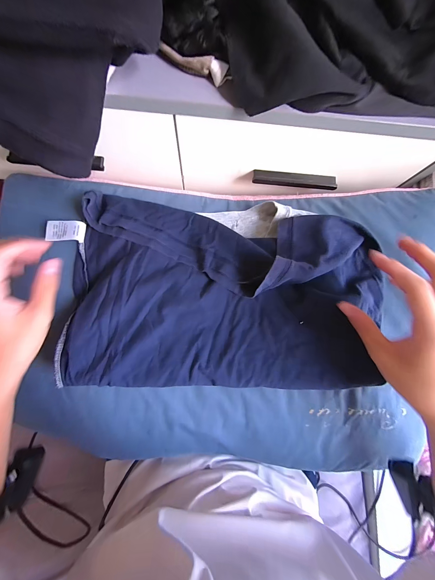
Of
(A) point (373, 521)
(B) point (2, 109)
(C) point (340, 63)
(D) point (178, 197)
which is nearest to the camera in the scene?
(B) point (2, 109)

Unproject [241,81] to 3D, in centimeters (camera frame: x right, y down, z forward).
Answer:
(2.5, -22.5, 24.3)

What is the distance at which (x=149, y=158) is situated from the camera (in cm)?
40.7

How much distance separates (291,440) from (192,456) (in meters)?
0.152

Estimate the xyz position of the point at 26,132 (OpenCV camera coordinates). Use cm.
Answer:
(-19.2, -15.8, 22.5)

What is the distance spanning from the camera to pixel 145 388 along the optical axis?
12.12 inches

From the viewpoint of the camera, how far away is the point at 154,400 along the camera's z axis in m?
0.308

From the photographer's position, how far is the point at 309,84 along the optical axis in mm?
230

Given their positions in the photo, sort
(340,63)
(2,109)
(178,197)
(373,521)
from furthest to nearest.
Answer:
1. (373,521)
2. (178,197)
3. (340,63)
4. (2,109)

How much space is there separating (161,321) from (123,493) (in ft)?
0.938

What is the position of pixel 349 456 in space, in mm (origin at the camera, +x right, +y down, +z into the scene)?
(192, 242, 327)

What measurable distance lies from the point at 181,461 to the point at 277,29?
531 millimetres

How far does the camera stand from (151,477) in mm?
343

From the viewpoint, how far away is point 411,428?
1.018ft

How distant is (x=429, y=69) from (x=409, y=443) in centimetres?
46.8

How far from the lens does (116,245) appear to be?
0.314m

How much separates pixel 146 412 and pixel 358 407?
292 millimetres

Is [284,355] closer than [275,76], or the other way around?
[275,76]

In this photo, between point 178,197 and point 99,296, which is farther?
point 178,197

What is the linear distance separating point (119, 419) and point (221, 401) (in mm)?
141

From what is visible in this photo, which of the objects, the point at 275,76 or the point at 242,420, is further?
the point at 242,420

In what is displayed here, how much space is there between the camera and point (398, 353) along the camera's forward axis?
222mm

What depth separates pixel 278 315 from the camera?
0.314 metres
